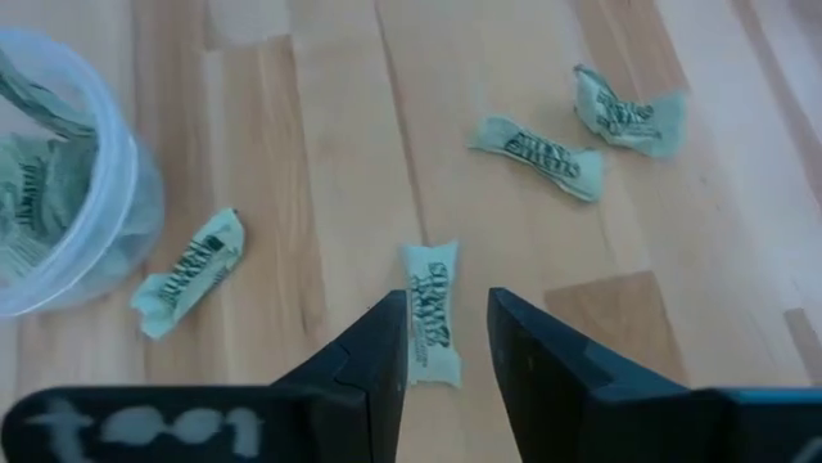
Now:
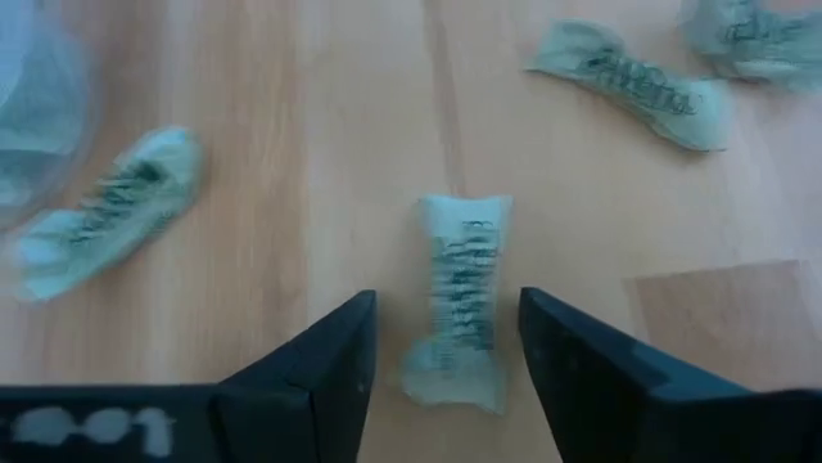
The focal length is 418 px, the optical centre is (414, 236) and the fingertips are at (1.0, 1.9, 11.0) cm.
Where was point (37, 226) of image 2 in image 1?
[142, 286]
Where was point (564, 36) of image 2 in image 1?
[493, 125]
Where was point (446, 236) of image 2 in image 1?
[417, 273]
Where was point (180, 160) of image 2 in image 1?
[234, 233]
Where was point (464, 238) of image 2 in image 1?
[428, 275]
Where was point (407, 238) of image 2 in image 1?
[392, 276]
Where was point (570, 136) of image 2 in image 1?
[502, 195]
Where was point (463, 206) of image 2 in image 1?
[427, 252]
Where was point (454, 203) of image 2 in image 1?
[421, 250]
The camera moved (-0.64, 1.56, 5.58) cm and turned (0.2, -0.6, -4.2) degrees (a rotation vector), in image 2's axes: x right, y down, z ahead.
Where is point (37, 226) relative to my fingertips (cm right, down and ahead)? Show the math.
In image 1: (142, 286)
Lens distortion: small
With the camera's turn undone = (142, 286) rotated by (-0.2, 0.6, 4.2) degrees = (145, 267)
Shift in x = 145 - 37 = 108 px
Pixels from centre = 145 - 414 = -269 px
Depth = (focal length * move right - pixels from centre * move ahead) / shift = (418 * (-0.64) - (-269) * 5.58) / 108 = (-267.52 - (-1501.02)) / 108 = 1233.5 / 108 = 11.4 cm
Right of the camera = (x - centre x) * depth / focal length = (37 - 414) * 11.4 / 418 = -10.3 cm
Down from the camera = (y - centre y) * depth / focal length = (226 - 236) * 11.4 / 418 = -0.3 cm
Offset = (right, down, depth) - fingertips = (-10.3, -0.3, 11.4) - (1.0, 1.9, 11.0) = (-11.3, -2.2, 0.4) cm
If I closed now, would that point be between the fingertips? no
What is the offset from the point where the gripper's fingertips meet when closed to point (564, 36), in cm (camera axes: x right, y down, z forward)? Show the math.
In image 1: (493, 125)
Lens distortion: small
With the camera's turn undone = (493, 125) rotated by (-0.2, 0.6, 4.2) degrees = (505, 133)
Shift in y = 133 - 36 = 97 px
Pixels from centre = 133 - 236 = -103 px
Depth = (focal length * move down - pixels from centre * move ahead) / shift = (418 * 1.56 - (-103) * 5.58) / 97 = (652.08 - (-574.74)) / 97 = 1226.82 / 97 = 12.6 cm
Right of the camera = (x - centre x) * depth / focal length = (564 - 414) * 12.6 / 418 = 4.5 cm
Down from the camera = (y - centre y) * depth / focal length = (36 - 236) * 12.6 / 418 = -6.0 cm
Offset = (right, down, depth) - fingertips = (4.5, -6.0, 12.6) - (1.0, 1.9, 11.0) = (3.5, -7.9, 1.6) cm
If I closed now, would that point be between the fingertips? no
